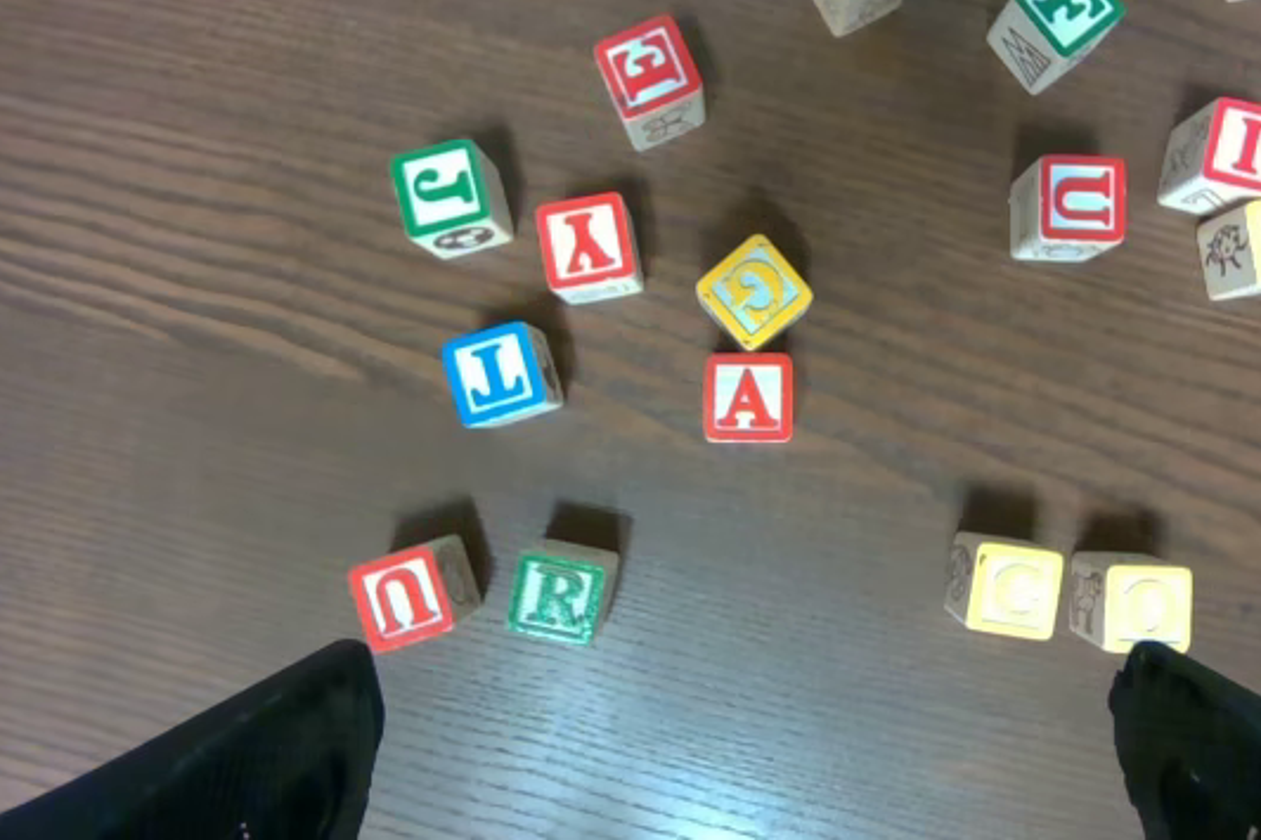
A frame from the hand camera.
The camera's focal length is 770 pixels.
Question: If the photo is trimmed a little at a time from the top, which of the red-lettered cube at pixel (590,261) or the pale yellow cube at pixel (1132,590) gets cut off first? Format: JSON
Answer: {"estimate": "the red-lettered cube"}

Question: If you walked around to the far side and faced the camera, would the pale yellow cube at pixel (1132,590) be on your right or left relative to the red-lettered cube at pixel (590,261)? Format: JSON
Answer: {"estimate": "left"}

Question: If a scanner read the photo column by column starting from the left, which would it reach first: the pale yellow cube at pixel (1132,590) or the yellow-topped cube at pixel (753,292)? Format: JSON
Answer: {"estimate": "the yellow-topped cube"}

